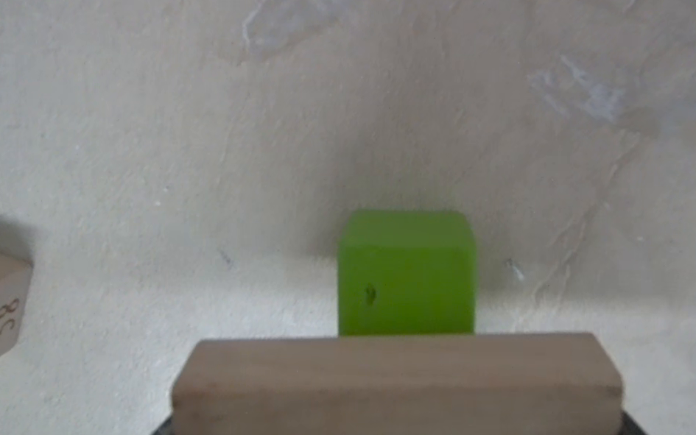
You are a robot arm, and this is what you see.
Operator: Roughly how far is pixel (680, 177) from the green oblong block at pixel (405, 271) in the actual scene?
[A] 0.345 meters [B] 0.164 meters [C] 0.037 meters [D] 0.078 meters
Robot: D
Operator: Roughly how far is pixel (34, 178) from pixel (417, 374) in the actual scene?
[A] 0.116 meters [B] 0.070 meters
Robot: A
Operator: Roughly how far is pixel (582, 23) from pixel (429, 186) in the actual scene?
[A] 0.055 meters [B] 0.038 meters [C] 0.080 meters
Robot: A
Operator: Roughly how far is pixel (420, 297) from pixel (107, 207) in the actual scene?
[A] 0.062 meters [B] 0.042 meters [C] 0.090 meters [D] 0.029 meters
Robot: C
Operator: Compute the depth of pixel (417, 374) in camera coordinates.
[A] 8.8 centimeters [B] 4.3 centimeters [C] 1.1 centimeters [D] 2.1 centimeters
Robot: A
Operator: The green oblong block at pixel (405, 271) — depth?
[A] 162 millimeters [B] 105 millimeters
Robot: B
